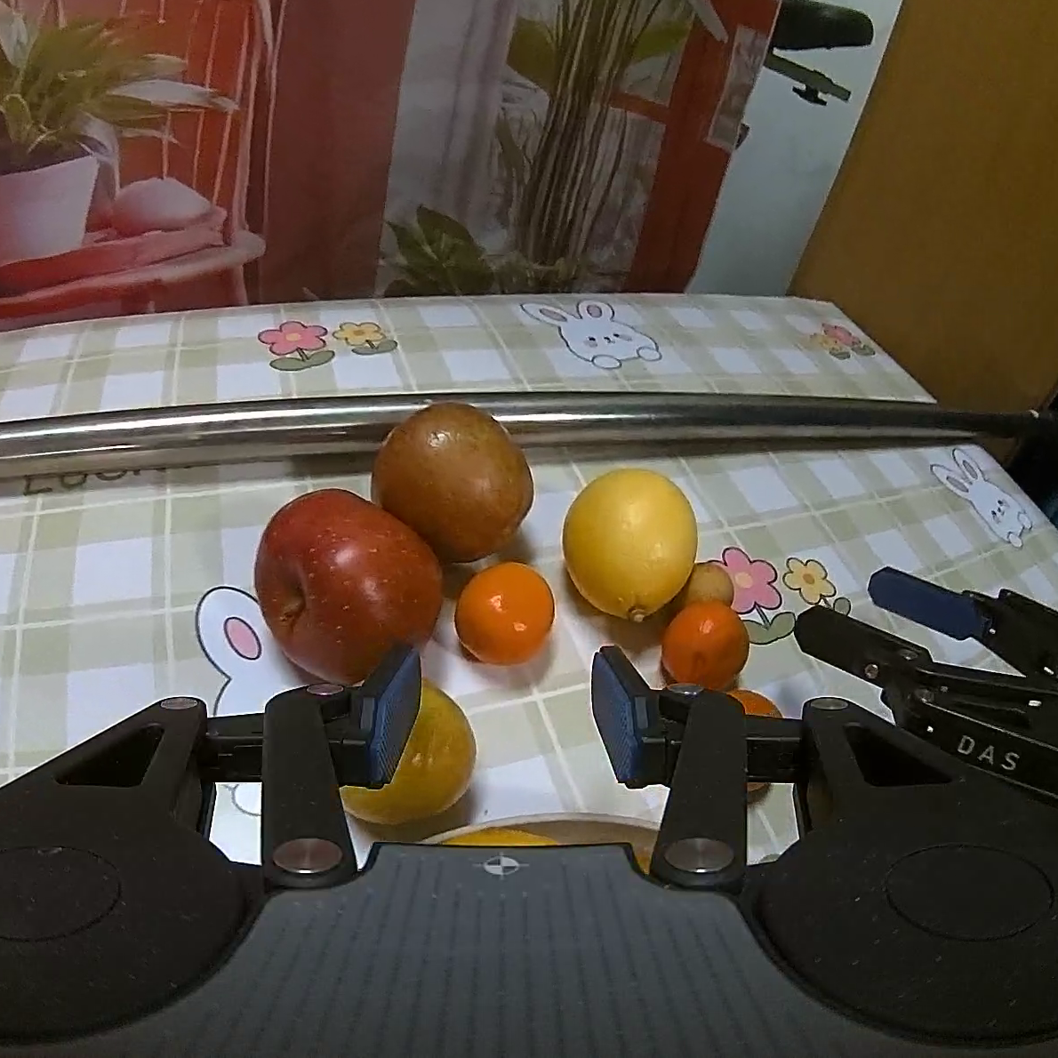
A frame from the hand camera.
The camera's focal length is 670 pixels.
Prompt: Leave the rightmost of the two items and take the other. Which one gets taken, the red apple or the mandarin at pixel x=504, y=612?
Response: the red apple

Prompt: If a push sent the red apple sliding away from the mandarin at pixel x=504, y=612, which direction would it head from the camera's viewpoint, left or right?
Response: left

